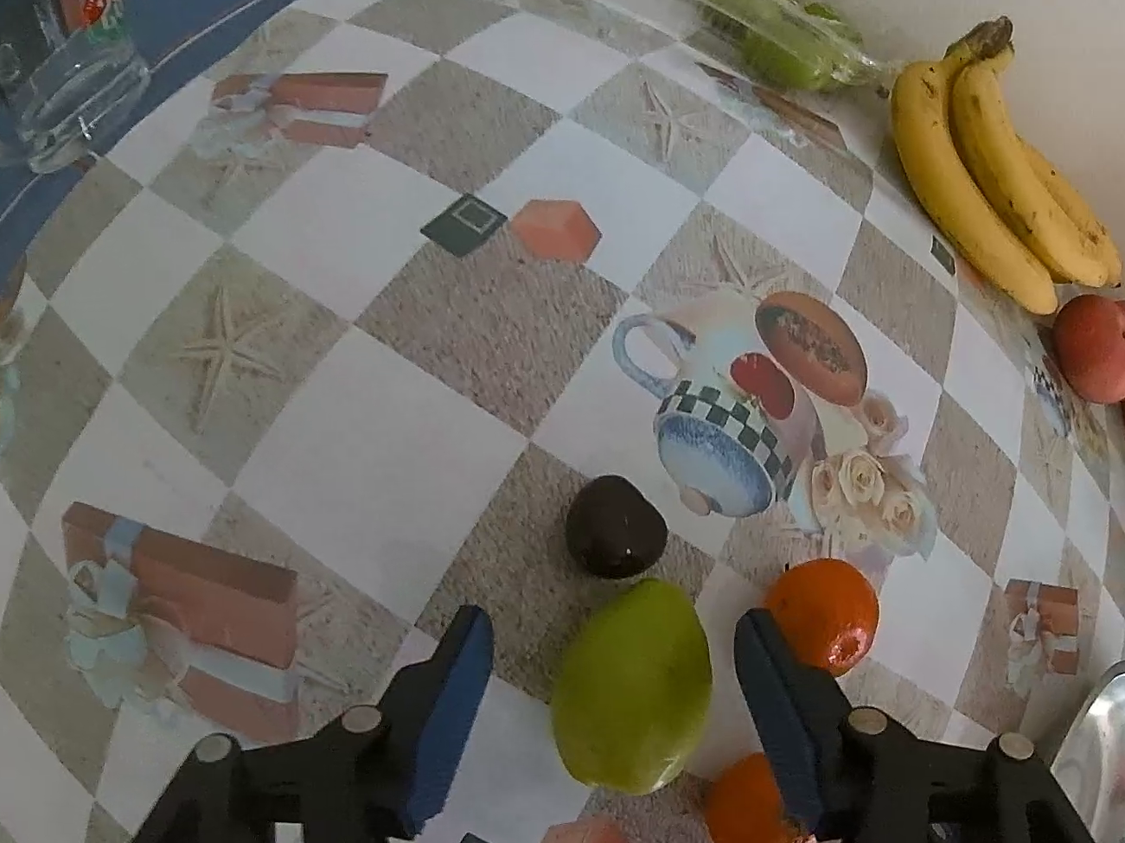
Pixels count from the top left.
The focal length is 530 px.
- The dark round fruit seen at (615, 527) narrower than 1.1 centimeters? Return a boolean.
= false
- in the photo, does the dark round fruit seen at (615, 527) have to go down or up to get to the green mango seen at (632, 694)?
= down
